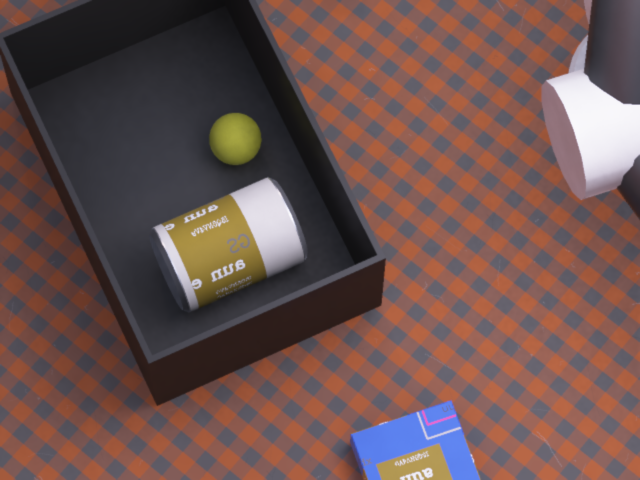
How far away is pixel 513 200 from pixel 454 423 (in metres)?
0.207

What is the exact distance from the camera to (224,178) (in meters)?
2.185

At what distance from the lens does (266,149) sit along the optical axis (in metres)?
2.194

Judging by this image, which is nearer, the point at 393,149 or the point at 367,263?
the point at 367,263

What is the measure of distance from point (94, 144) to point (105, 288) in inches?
5.60

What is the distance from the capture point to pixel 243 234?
2092mm

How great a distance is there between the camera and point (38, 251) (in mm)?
2167

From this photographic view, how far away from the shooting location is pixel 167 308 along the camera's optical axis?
7.047 feet

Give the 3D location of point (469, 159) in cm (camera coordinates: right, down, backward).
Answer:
(12.4, -6.7, -219.6)

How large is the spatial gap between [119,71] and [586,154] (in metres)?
0.469

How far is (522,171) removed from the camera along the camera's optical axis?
219.2 cm

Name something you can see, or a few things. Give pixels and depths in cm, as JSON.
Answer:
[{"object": "can", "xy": [228, 244], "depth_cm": 209.0}]

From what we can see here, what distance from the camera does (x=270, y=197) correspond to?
2103 millimetres

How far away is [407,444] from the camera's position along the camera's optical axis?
2087mm

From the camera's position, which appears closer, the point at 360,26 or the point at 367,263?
the point at 367,263

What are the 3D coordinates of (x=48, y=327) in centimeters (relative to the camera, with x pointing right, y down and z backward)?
(-22.0, 7.1, -214.5)

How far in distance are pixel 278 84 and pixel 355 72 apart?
99 millimetres
